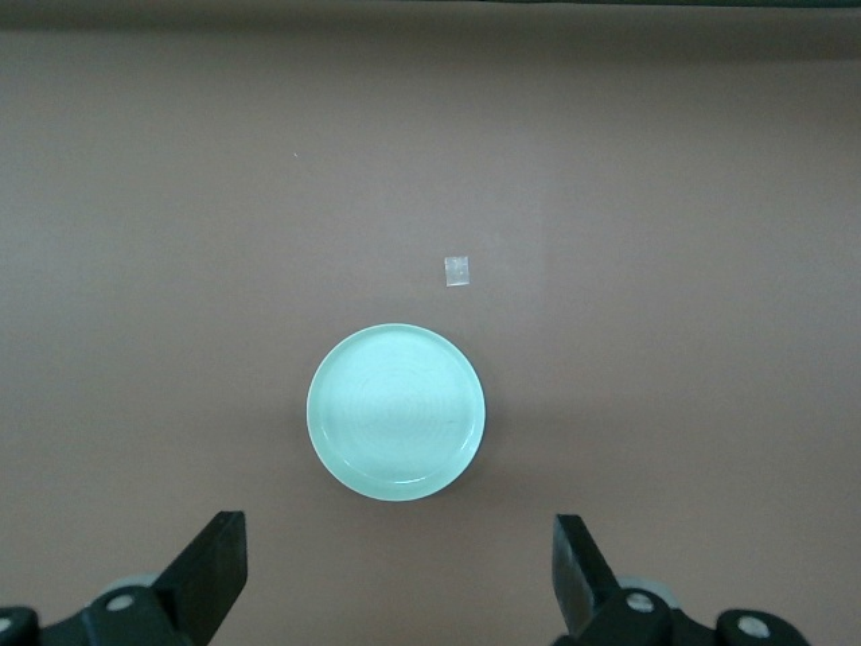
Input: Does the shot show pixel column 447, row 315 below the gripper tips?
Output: No.
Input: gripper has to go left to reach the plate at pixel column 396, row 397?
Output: yes
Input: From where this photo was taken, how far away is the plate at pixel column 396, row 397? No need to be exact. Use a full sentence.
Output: The plate at pixel column 396, row 397 sits 553 mm from the camera.
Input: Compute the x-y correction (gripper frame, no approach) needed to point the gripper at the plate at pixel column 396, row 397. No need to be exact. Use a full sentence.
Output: The sideways and vertical offset from the gripper's axis to the plate at pixel column 396, row 397 is 31 mm to the left and 45 mm down.
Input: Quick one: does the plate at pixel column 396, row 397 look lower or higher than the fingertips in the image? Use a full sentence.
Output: The plate at pixel column 396, row 397 is higher in the image.
